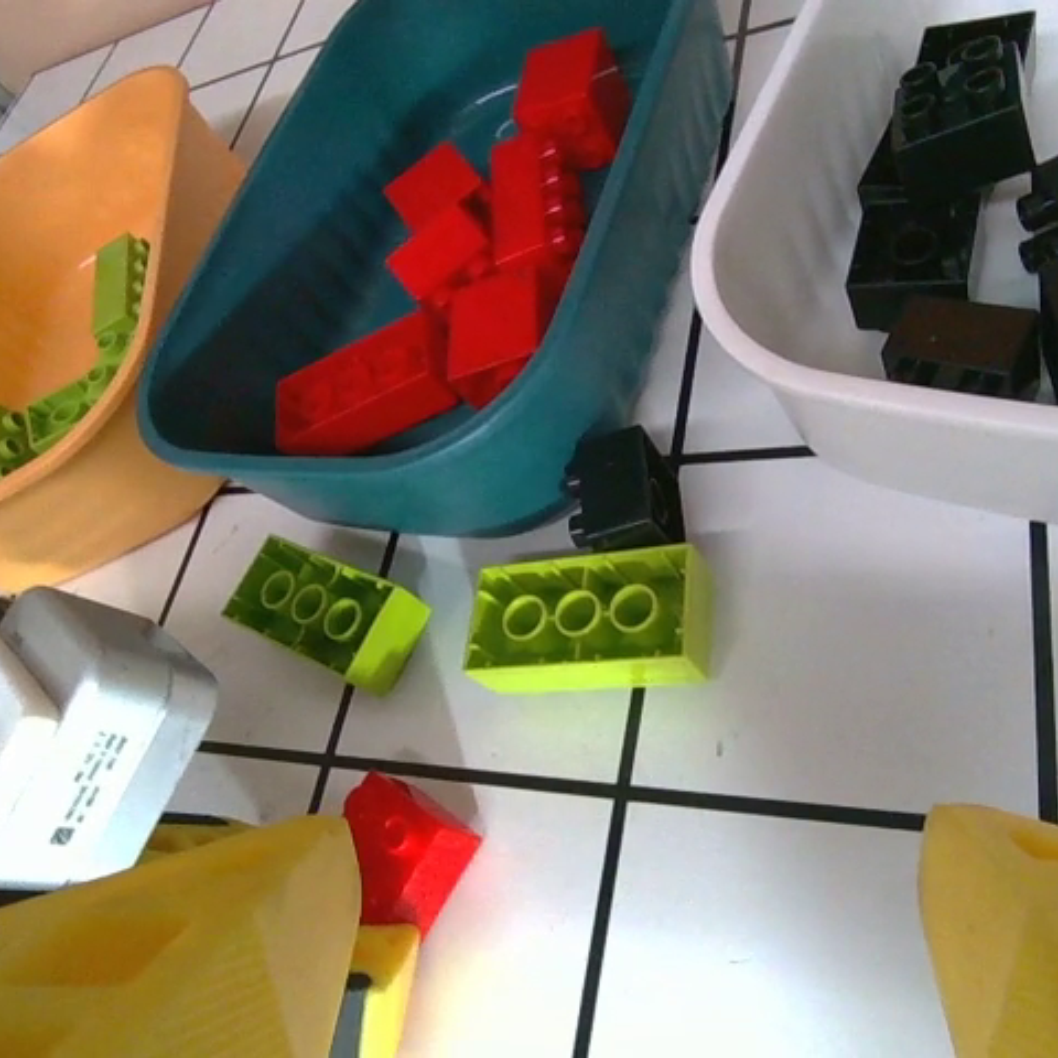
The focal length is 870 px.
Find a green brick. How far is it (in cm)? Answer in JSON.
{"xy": [587, 620], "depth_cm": 23.6}
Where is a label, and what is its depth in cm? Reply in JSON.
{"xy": [98, 761], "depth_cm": 14.6}
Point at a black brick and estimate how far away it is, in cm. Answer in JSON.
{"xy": [627, 488], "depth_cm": 22.9}
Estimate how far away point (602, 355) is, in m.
0.24
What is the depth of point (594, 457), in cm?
23.8
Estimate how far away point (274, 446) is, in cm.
31.6
